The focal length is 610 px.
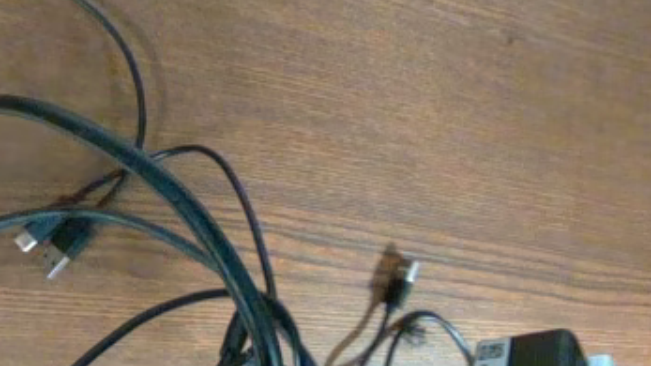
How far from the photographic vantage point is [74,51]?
0.948 feet

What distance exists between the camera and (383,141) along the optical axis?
1.189ft

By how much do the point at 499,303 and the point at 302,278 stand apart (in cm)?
13.7

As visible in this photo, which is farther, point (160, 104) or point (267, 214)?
point (267, 214)

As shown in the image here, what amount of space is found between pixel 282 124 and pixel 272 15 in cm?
6.1

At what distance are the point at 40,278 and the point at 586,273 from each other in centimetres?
34.5

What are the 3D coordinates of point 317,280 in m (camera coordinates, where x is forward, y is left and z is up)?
(0.337, 0.005, -0.054)

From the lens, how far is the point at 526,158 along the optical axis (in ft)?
1.345

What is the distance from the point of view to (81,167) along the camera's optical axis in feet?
0.940

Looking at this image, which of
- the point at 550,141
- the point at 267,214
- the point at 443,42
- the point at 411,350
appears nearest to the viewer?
the point at 267,214

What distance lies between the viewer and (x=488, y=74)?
40.1 cm

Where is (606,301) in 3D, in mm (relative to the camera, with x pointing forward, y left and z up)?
(432, -193, -82)

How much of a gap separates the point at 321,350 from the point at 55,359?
13.7 centimetres

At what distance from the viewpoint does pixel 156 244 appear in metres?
0.299

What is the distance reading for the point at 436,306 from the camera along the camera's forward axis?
369 mm

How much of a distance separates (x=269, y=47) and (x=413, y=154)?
10.8cm

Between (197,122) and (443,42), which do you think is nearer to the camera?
(197,122)

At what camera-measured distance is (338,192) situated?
0.347m

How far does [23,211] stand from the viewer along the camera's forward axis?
10.72 inches

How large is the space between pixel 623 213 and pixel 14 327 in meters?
0.398

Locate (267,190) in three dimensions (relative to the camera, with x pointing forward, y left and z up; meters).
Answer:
(0.328, 0.032, -0.004)

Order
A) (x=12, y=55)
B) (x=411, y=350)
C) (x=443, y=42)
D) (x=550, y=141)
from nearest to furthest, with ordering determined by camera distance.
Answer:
(x=12, y=55)
(x=411, y=350)
(x=443, y=42)
(x=550, y=141)

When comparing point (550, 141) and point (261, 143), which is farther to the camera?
point (550, 141)
